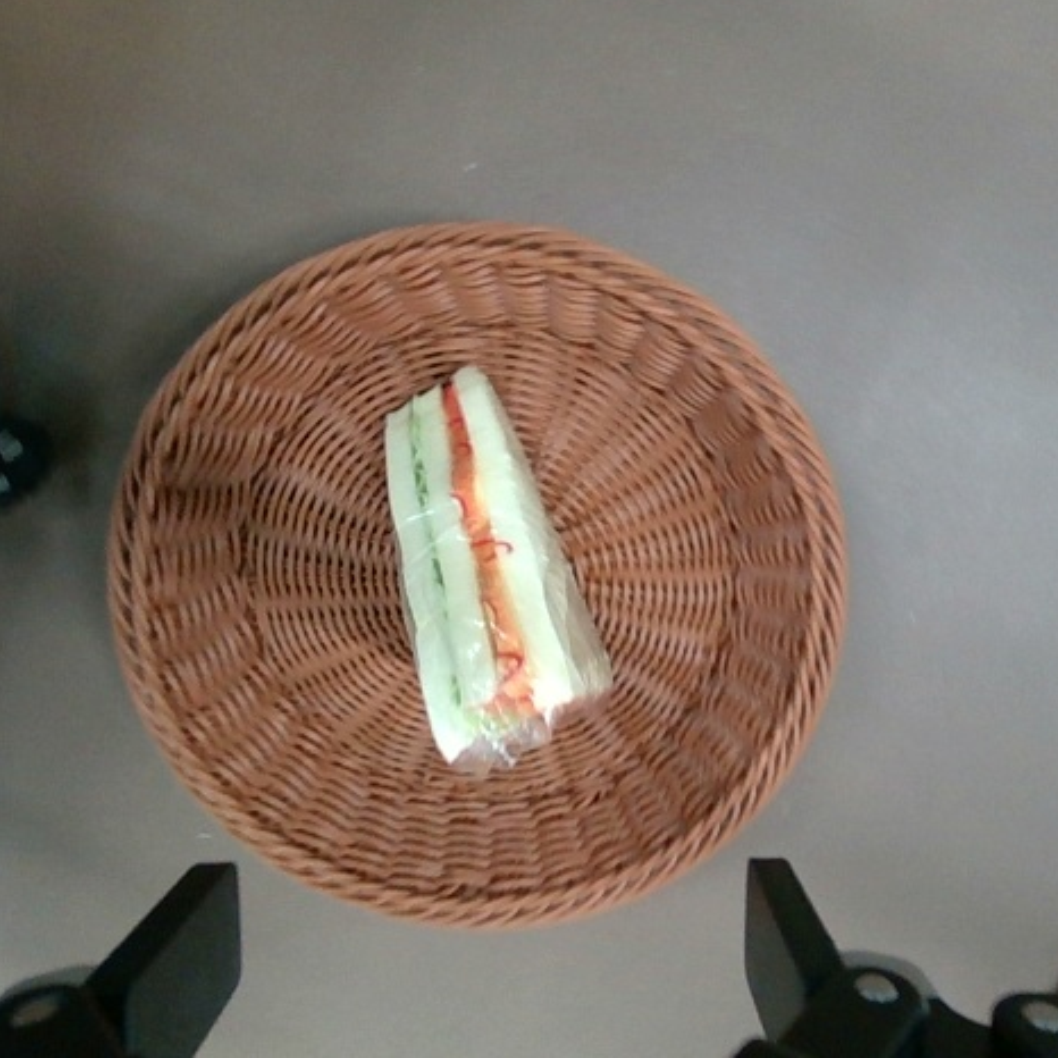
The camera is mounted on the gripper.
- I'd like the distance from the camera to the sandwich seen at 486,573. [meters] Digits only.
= 0.308
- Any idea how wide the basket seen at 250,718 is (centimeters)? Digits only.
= 28.9
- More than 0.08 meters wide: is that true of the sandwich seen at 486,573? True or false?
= False
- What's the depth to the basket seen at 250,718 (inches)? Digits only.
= 15.0
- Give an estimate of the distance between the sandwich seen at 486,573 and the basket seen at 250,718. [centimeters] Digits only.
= 15.1
